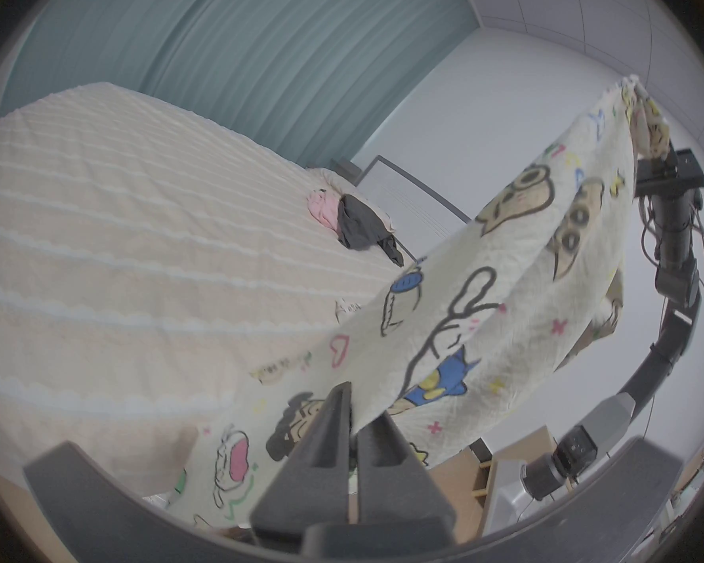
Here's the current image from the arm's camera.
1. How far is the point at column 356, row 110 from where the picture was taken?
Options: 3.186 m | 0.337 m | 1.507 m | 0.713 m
1.507 m
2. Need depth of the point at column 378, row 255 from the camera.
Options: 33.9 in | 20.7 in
33.9 in
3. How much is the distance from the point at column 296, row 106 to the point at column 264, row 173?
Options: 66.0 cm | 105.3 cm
105.3 cm
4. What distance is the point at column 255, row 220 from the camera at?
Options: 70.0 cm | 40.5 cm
40.5 cm
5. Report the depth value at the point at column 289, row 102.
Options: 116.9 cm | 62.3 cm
116.9 cm
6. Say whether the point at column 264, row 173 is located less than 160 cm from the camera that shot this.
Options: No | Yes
Yes
